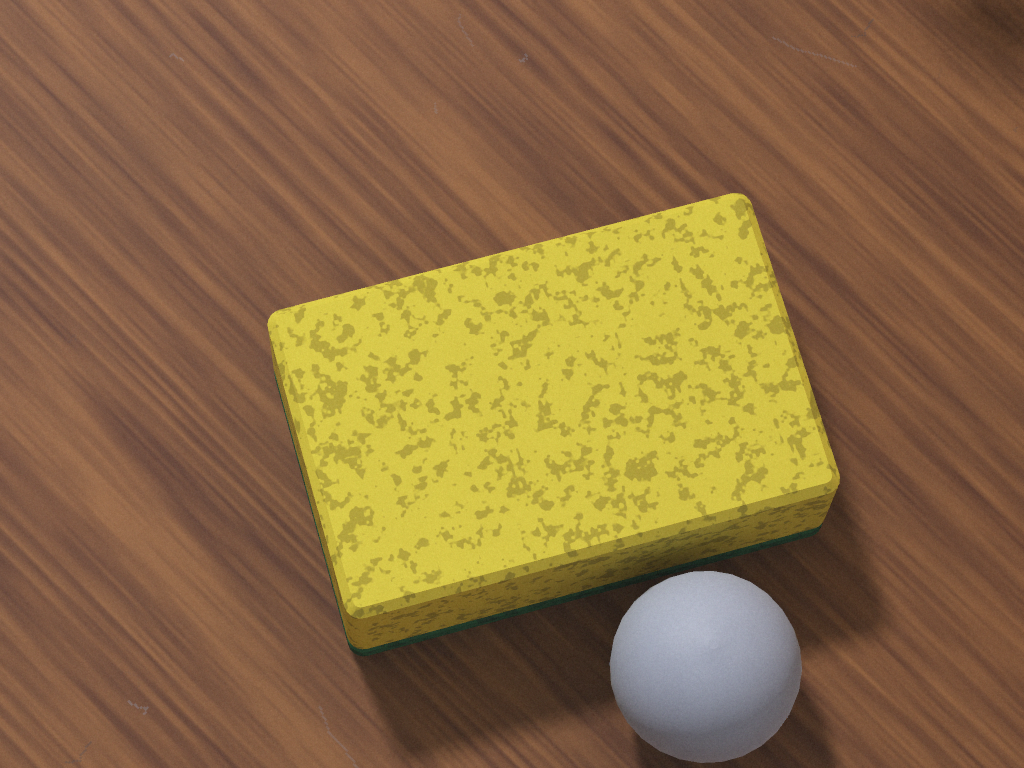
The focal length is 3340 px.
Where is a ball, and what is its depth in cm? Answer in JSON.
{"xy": [705, 666], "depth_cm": 72.4}
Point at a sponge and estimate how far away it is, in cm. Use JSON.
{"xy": [551, 423], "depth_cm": 74.4}
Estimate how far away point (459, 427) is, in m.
0.743
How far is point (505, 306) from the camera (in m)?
0.752
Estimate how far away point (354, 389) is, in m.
0.745
